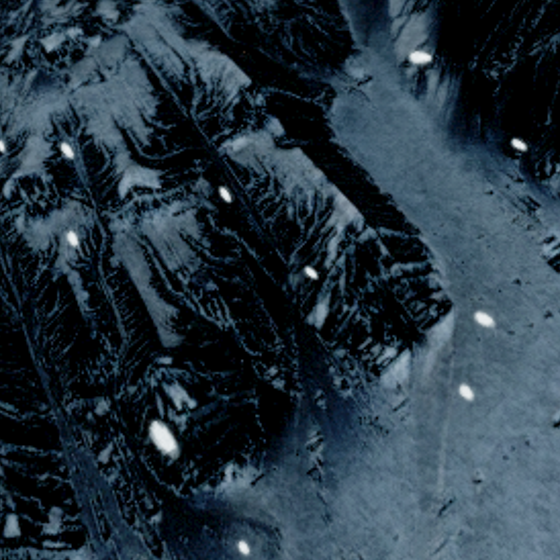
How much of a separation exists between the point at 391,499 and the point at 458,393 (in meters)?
0.51

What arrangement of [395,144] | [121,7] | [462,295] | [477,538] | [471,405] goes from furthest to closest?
[121,7], [395,144], [462,295], [471,405], [477,538]

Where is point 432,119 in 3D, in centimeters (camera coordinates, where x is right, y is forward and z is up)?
(90, 366, 94)

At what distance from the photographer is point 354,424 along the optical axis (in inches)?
120

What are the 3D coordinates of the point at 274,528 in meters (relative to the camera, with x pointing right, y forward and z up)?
(0.00, 2.96, -0.96)

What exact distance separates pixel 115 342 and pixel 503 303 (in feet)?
5.99

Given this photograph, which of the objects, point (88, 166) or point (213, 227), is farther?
point (88, 166)

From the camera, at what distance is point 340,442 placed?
9.96 ft

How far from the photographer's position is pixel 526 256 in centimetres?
312

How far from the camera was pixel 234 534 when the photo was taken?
2.99 m

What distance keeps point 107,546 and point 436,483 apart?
1.35 metres

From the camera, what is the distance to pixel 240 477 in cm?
305

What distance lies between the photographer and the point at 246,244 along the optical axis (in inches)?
136

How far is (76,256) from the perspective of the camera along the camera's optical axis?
3610 mm

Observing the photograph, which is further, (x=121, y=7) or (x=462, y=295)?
(x=121, y=7)

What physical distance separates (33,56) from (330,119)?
84.9 inches

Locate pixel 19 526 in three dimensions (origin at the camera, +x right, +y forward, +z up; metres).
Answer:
(-1.06, 3.13, -0.96)

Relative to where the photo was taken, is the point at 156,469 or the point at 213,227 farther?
the point at 213,227

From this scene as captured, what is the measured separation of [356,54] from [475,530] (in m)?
2.77

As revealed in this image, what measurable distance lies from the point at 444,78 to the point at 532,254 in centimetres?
126

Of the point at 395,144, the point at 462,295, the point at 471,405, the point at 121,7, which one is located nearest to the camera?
the point at 471,405

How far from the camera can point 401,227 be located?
3.23 m

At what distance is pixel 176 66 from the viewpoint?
4099mm
